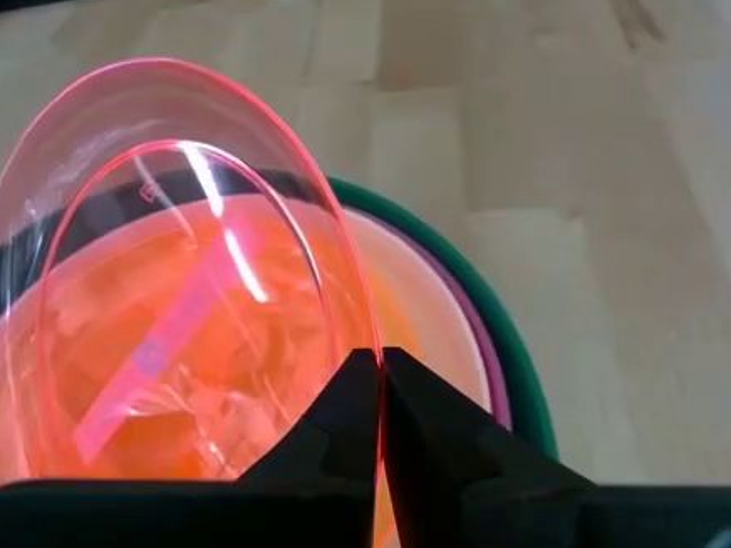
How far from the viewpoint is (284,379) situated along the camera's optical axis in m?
0.13

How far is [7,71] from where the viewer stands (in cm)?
41.7

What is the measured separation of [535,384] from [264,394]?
0.256 feet

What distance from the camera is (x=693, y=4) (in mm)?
329

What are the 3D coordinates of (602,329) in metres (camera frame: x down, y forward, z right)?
(0.021, 0.210, 0.088)

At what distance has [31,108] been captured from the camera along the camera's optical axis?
37.7 centimetres

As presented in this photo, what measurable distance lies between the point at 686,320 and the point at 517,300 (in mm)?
60

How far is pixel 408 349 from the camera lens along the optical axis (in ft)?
0.57

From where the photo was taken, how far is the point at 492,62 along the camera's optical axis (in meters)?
0.32

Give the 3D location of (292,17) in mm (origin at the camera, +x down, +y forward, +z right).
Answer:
(-188, 394, -54)

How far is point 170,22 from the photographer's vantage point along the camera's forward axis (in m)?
0.42

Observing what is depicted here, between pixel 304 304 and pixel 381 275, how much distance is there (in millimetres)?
65

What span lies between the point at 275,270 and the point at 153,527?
0.10 meters

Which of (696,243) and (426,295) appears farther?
(696,243)

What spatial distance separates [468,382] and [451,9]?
11.58 inches

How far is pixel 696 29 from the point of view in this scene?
313 mm

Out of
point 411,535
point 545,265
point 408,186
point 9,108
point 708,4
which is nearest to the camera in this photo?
point 411,535

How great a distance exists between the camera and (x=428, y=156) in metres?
0.28

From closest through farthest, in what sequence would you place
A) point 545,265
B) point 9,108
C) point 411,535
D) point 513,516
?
point 513,516
point 411,535
point 545,265
point 9,108

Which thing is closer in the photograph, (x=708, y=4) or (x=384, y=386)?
(x=384, y=386)

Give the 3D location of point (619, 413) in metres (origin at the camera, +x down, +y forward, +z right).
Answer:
(0.047, 0.190, 0.086)

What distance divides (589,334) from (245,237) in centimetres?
13.9

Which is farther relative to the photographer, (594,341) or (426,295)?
(594,341)
